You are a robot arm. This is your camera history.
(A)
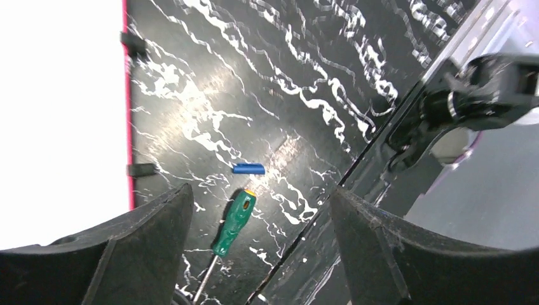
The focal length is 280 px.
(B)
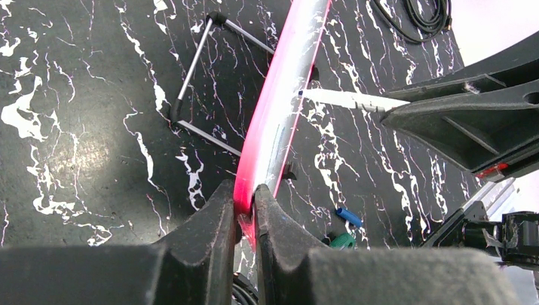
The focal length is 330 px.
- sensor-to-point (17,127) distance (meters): 0.262
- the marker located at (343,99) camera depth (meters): 0.208
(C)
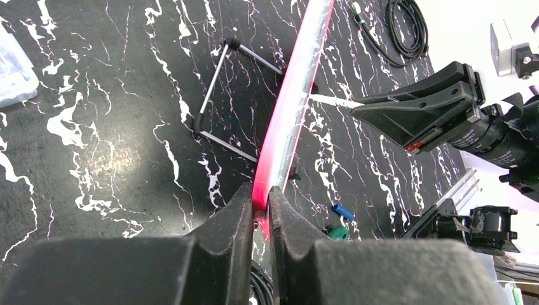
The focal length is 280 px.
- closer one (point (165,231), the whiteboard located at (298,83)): whiteboard located at (298,83)
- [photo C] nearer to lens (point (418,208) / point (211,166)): point (211,166)
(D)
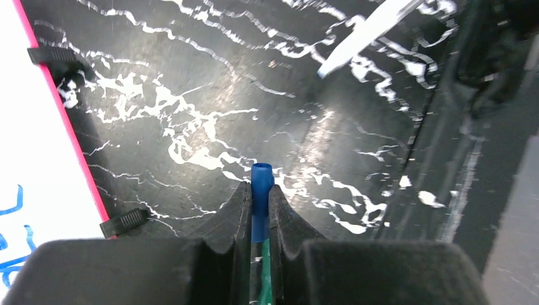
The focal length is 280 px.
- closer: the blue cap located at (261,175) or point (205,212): blue cap located at (261,175)
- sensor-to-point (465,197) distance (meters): 0.285
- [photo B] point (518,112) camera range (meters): 0.210
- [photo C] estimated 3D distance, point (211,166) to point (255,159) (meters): 0.068
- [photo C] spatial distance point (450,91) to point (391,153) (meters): 0.306
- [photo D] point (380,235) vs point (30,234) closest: point (30,234)
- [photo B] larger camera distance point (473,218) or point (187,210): point (473,218)
